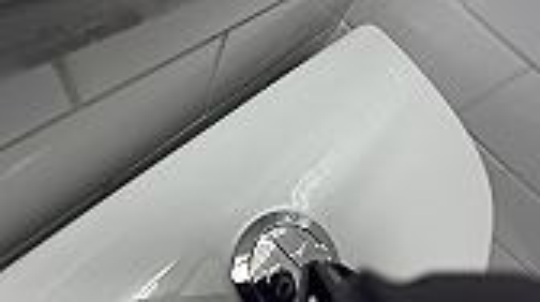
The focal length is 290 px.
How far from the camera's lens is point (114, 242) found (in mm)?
131

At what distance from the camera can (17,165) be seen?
0.104 metres

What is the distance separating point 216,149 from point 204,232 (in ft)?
0.161

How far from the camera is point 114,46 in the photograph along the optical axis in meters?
0.097

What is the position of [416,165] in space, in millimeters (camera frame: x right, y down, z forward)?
(108, 5, 206)

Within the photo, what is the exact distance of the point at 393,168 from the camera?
0.198 metres

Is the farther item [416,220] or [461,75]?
[461,75]

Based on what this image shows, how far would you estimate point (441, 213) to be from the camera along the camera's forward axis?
0.195 metres

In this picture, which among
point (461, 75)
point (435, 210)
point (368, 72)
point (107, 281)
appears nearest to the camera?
point (107, 281)

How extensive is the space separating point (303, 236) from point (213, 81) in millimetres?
110

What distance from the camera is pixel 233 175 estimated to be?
0.163 m

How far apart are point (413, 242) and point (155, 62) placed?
0.573ft

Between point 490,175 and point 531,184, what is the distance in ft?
0.112

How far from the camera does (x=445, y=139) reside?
0.229 m

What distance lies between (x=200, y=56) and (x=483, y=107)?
0.902 ft

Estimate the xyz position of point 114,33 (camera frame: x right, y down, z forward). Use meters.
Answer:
(-0.049, -0.040, 0.092)

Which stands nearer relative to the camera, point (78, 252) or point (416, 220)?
point (78, 252)

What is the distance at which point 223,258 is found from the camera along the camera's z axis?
0.141 metres

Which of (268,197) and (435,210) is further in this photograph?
(435,210)

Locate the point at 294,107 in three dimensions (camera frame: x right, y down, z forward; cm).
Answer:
(1.9, -3.5, 19.7)

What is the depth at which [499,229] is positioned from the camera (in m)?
0.334

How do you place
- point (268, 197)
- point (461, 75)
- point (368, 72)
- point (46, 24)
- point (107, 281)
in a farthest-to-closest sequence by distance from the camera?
point (461, 75) > point (368, 72) > point (268, 197) > point (107, 281) > point (46, 24)

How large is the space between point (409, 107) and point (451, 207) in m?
0.083
